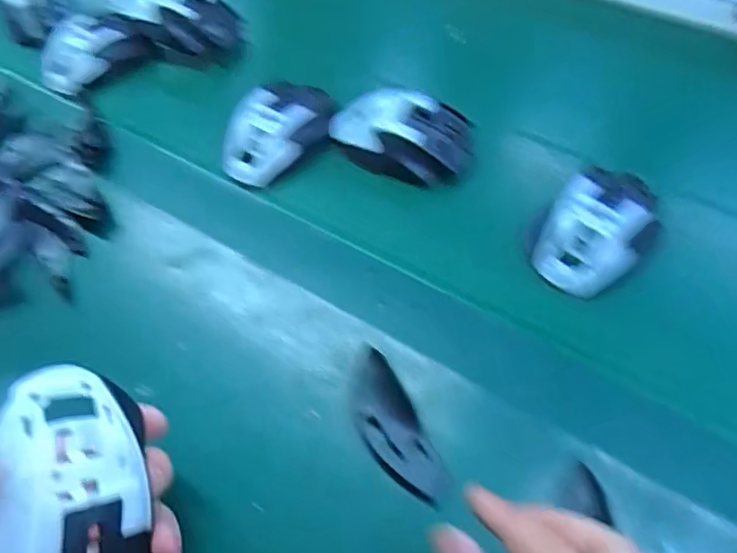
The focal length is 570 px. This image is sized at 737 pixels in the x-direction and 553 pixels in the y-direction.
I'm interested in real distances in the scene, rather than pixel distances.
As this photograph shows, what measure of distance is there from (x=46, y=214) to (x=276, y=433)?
0.864 ft

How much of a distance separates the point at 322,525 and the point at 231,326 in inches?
5.90

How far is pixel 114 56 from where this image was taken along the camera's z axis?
0.565 m

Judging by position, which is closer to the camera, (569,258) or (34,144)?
(569,258)

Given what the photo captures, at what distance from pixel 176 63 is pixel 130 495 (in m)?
0.458

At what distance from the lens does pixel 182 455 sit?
36.0 centimetres

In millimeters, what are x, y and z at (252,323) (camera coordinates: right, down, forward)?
(-82, 33, 404)

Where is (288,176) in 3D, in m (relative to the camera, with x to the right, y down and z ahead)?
(-0.068, -0.084, 0.480)

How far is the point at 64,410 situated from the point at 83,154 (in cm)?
29.8

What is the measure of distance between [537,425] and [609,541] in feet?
0.440

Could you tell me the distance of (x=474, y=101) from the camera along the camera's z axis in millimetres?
736

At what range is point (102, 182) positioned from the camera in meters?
0.485

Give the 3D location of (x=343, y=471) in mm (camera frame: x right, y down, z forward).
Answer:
(-15, 118, 343)

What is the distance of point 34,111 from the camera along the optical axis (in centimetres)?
52.9

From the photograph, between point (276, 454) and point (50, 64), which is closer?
point (276, 454)

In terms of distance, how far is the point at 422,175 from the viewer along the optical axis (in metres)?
0.467

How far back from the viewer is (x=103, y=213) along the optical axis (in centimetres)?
45.6

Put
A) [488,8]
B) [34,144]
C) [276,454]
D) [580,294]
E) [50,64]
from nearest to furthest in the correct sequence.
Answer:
[276,454], [580,294], [34,144], [50,64], [488,8]

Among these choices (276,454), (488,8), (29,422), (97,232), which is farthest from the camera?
(488,8)

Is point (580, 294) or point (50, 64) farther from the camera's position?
point (50, 64)

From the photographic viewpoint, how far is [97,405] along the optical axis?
274mm

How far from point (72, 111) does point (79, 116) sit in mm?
15

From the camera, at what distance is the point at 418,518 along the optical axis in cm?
32.3
